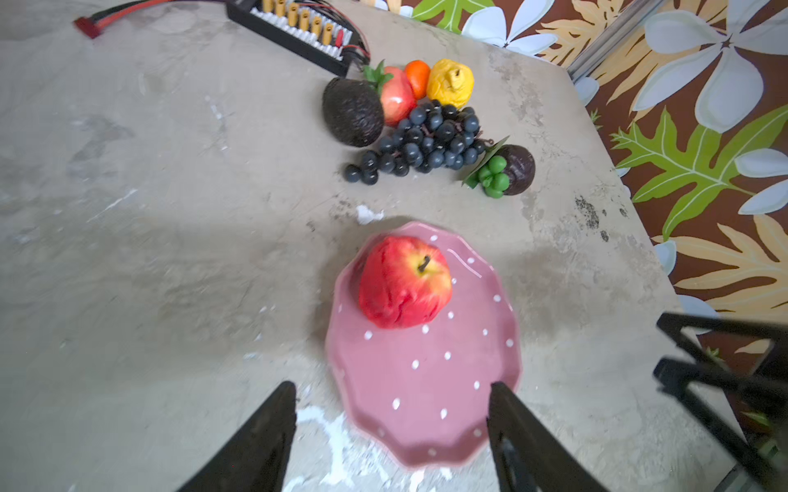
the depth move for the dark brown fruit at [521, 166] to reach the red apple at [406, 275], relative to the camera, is closer
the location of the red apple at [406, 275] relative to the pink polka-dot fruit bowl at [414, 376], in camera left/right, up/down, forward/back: 0.4 inches to the left, 3.5 inches up and 1.9 inches back
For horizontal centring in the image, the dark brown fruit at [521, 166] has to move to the left.
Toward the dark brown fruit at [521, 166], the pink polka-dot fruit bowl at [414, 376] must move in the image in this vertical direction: up.
